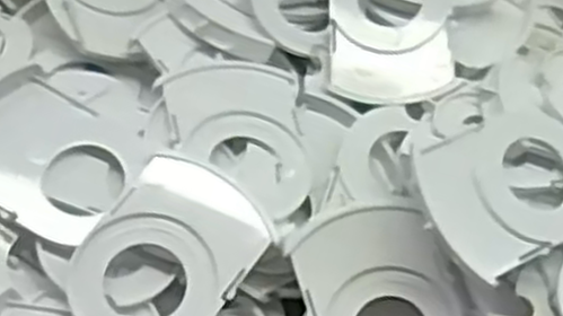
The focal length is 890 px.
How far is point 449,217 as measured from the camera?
321mm

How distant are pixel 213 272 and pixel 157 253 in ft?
0.083

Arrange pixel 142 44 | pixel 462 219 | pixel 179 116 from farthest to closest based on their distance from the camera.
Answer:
pixel 142 44 → pixel 179 116 → pixel 462 219

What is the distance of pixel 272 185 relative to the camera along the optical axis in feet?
1.163

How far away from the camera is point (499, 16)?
0.413 meters

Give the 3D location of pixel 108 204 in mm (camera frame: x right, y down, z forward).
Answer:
(-65, 18, 338)

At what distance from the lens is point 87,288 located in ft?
1.042

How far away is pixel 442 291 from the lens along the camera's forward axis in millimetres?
334

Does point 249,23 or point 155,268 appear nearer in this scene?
point 155,268

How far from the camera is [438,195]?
1.053 ft

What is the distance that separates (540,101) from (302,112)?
0.323ft

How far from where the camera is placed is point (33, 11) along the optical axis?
0.436 metres

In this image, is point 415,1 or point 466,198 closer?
point 466,198

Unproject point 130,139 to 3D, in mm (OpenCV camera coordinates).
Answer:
(-59, -7, 353)

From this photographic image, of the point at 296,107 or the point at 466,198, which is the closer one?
the point at 466,198

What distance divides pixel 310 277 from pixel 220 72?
0.100m

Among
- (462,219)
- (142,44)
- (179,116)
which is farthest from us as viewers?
(142,44)

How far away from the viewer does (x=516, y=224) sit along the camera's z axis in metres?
0.329

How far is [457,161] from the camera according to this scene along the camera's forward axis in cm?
32.8

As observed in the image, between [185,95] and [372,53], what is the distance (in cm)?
8.6

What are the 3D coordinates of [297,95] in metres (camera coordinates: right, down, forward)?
(0.007, -0.027, 0.385)

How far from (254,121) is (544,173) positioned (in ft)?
0.391

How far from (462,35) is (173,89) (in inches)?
5.37
